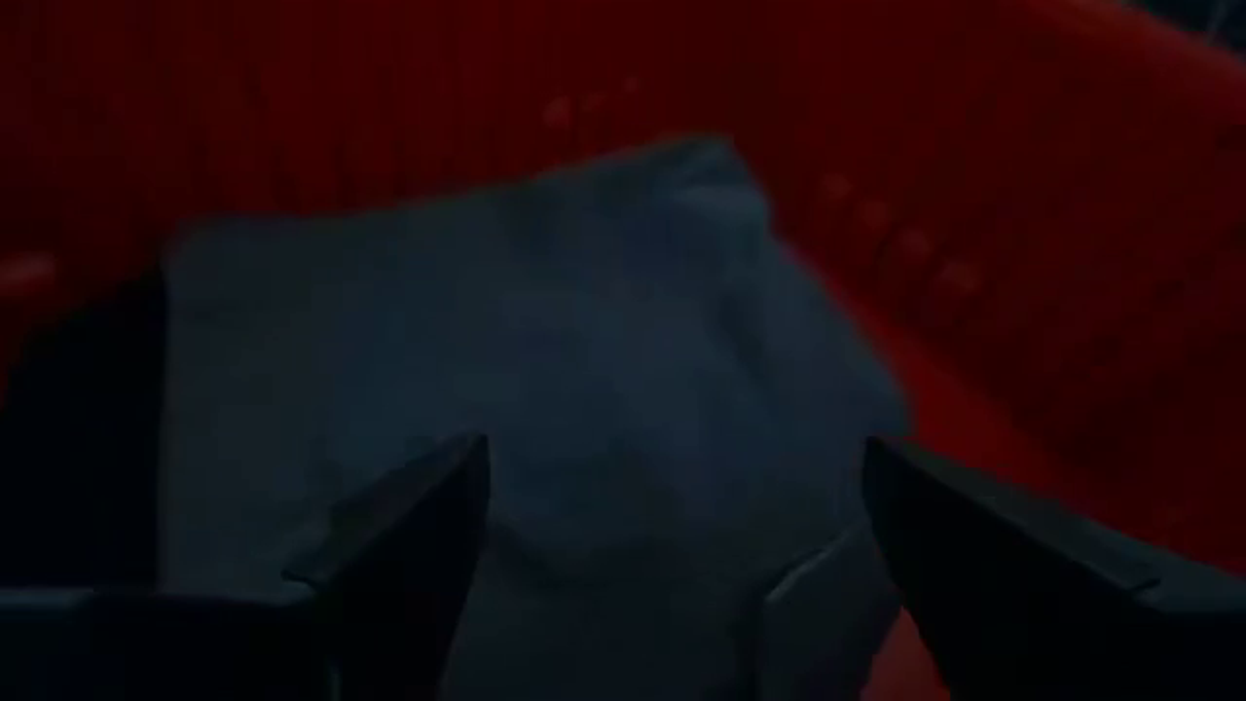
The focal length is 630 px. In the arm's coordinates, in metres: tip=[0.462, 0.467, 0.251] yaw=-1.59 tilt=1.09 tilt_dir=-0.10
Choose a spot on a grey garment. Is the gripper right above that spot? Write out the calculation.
Grey garment: at (577, 312)
Where the gripper would land: (595, 684)
Gap right in the image: about -0.017 m
Gap up in the image: about 0.137 m
Image right, in the arm's axes = (cos(yaw), sin(yaw)) = (cos(-1.59), sin(-1.59)) = (-0.019, -1.000)
Image up, in the arm's axes = (-sin(yaw), cos(yaw)) = (1.000, -0.019)
Move = gap right * image right + gap up * image up = -0.017 * (-0.019, -1.000) + 0.137 * (1.000, -0.019) = (0.137, 0.014) m
Goal = tip + move = (0.462, 0.467) + (0.137, 0.014) = (0.599, 0.481) m
Length of the move = sqrt(0.137^2 + 0.014^2) = 0.138 m
Lined up (within 0.02 m)? 0.138 >= 0.02, so no
